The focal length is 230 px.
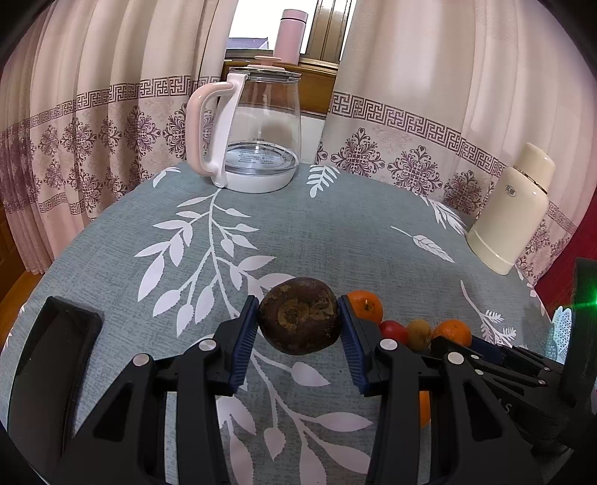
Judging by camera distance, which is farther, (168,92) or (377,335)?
(168,92)

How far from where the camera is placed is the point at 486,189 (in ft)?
1.507

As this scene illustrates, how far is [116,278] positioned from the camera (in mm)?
162

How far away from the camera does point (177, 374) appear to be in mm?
64

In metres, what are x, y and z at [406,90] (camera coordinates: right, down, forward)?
(0.245, -0.342, 0.383)

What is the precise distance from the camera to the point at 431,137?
0.425 metres

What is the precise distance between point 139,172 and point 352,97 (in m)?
0.561

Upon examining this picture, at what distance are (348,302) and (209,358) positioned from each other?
0.071 metres

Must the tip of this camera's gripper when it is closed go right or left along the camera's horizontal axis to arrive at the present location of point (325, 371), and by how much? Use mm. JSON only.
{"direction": "right", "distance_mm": 22}

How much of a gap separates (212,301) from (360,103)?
45.7cm

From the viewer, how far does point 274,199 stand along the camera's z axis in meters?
0.328

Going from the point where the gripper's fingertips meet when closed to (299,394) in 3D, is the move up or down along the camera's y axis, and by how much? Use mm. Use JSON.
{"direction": "down", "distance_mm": 67}

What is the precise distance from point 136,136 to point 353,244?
63.2 cm

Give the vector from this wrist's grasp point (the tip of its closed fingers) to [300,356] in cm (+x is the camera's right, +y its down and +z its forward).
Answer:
(0.3, 4.8, 2.5)

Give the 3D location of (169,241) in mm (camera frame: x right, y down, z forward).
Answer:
(-132, -4, 212)

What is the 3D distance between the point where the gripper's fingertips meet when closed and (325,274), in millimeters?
101

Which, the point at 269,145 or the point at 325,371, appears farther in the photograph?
the point at 269,145

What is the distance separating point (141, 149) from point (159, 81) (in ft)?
0.606

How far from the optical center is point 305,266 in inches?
9.02

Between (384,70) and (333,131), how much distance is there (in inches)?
7.53

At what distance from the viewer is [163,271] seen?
18.4 cm

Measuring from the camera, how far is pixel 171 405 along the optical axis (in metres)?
0.103

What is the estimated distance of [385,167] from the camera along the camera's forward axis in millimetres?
502

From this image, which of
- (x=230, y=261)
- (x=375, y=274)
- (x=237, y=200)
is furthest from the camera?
(x=237, y=200)

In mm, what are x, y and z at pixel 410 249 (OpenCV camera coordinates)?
(158, 7, 289)

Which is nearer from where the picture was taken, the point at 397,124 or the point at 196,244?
the point at 196,244

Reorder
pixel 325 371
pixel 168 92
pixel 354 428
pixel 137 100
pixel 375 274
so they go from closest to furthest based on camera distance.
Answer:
pixel 354 428 → pixel 325 371 → pixel 375 274 → pixel 168 92 → pixel 137 100
